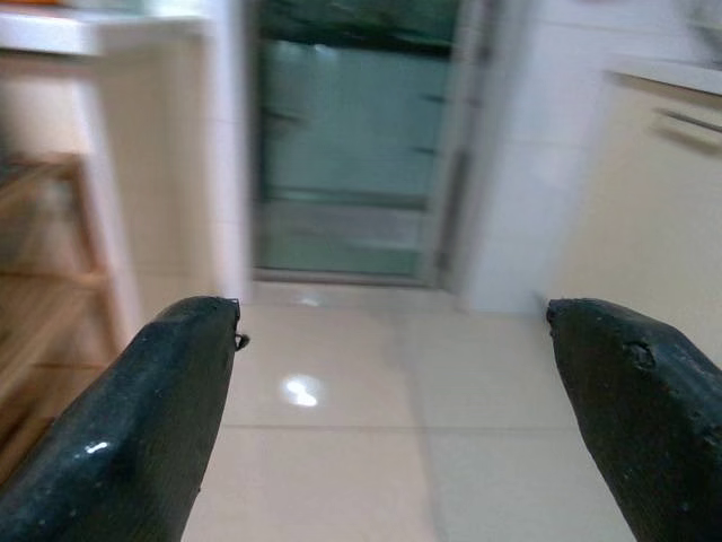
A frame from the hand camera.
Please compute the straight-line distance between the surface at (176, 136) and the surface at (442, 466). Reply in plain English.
About 84.6 centimetres, straight-line.
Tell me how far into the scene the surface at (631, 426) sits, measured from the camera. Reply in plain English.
Looks like 7.3 centimetres.
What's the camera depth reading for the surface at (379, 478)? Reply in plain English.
The depth is 88.5 centimetres.
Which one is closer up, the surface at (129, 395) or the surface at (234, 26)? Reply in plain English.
The surface at (129, 395) is closest.
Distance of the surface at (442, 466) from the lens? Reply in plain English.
I'd say 92.3 centimetres.
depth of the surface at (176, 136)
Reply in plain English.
I'd estimate 89.6 centimetres.
